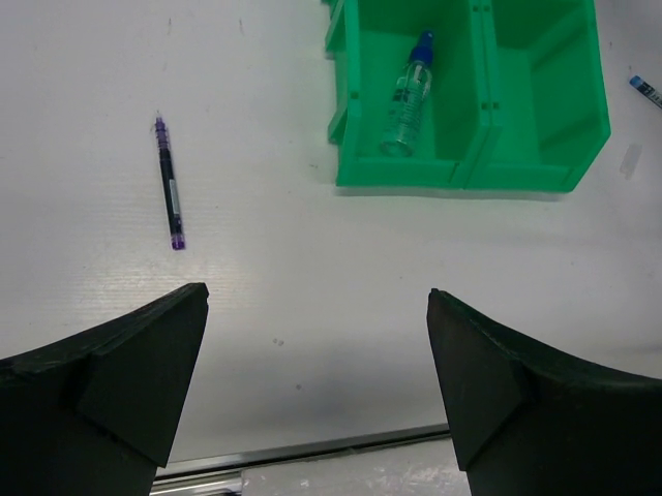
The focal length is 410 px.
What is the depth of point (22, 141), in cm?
32.2
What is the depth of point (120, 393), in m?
0.091
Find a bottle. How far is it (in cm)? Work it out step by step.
Pixel: (415, 82)
Opposite edges: (395, 89), (426, 97)
Size in pixels = √((426 - 395)² + (97 - 89)²) = 32 px
Real size ≈ 3.0 cm
Distance from the camera = focal length · real size / size in pixels = 410 · 3.0 / 32 = 38.4 cm
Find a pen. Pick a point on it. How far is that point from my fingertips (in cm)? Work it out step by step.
Where the fingertips would meet: pixel (314, 297), depth ≈ 14.9 cm
Pen: pixel (178, 242), depth ≈ 33.1 cm
Ahead = object depth - fingertip depth = 33.1 - 14.9 = 18.2 cm
Right of the fingertips ≈ -11.9 cm
Down from the fingertips ≈ -2.4 cm
Distance = √(ahead² + right² + down²) = √(18.2² + (-11.9)² + (-2.4)²) = 21.9 cm
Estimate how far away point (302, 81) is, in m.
0.386
